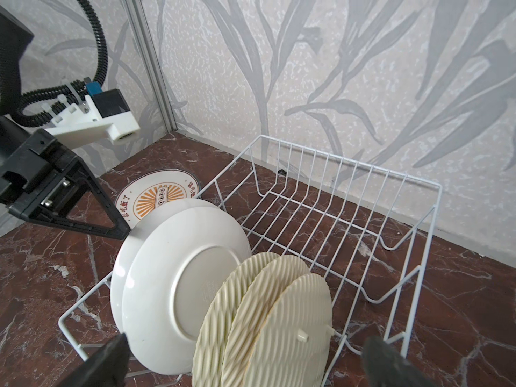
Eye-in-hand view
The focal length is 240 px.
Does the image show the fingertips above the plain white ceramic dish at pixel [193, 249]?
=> No
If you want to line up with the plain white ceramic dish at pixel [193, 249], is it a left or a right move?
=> Left
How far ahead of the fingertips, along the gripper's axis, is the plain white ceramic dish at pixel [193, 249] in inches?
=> 6.6 inches
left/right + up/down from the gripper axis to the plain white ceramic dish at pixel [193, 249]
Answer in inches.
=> Left: 2.4 inches; down: 2.9 inches
